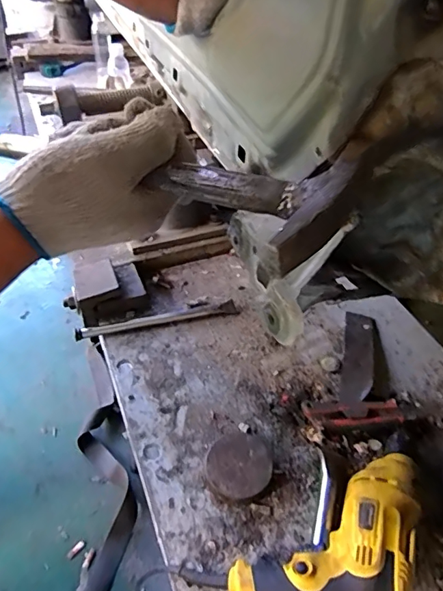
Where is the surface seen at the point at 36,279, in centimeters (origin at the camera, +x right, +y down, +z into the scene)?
(-62.9, -5.5, 159.6)

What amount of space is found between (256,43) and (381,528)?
1.512 feet

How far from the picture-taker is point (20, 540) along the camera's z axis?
1.02m

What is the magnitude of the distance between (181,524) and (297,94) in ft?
1.59

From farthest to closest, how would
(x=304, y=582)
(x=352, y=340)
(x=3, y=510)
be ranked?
1. (x=3, y=510)
2. (x=352, y=340)
3. (x=304, y=582)

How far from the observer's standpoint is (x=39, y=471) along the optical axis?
1.12 m

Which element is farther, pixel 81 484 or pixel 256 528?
pixel 81 484

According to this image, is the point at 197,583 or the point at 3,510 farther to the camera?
the point at 3,510

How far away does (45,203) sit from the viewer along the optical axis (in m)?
0.28

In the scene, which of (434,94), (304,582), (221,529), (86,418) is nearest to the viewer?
(434,94)

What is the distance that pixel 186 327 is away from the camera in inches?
30.22

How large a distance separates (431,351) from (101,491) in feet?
2.59

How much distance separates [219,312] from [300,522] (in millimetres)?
337

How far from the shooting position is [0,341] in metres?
1.40

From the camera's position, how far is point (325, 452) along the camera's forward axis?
0.60 m

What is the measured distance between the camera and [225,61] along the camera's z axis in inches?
14.61

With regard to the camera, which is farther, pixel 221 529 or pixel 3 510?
pixel 3 510

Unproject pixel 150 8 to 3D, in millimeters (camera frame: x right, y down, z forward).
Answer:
(-57, -231, 372)

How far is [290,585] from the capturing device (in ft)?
1.56

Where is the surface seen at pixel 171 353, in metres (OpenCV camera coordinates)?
(-0.078, 0.090, 0.731)

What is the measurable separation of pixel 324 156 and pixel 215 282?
1.864 ft

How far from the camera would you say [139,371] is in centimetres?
70.9

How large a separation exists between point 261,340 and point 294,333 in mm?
486
